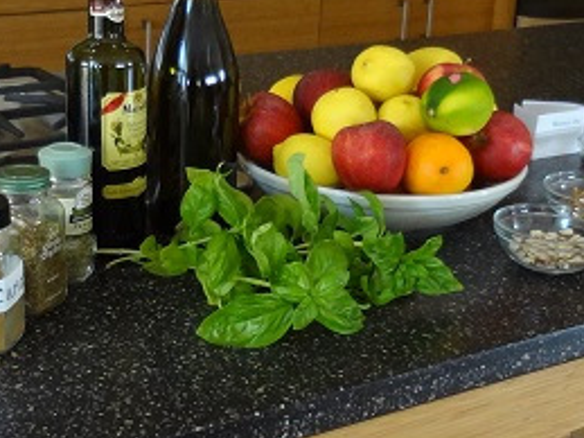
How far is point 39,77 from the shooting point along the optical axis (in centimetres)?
157

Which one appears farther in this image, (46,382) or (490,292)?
(490,292)

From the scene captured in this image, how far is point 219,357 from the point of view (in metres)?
0.91

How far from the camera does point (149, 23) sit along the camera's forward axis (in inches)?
123

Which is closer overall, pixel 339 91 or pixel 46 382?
pixel 46 382

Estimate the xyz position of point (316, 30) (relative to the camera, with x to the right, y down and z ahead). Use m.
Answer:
(0.07, -0.53, 3.41)

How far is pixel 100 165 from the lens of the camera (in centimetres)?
104

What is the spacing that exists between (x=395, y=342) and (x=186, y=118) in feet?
0.99

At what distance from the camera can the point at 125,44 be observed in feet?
3.33

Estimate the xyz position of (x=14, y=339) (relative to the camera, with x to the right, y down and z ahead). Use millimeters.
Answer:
(-206, 90, 890)

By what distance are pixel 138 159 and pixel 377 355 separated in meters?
0.29

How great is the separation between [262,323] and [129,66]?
26 cm

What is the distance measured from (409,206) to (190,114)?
216 mm

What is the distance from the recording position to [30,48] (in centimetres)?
297

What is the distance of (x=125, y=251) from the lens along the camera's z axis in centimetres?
106

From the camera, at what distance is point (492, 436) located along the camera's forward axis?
3.26 feet

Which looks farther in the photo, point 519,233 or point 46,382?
point 519,233

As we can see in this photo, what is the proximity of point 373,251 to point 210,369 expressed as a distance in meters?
0.17

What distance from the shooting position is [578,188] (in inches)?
49.1

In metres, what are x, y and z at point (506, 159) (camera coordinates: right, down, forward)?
(0.20, -0.06, 1.15)

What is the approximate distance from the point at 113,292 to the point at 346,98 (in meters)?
0.29
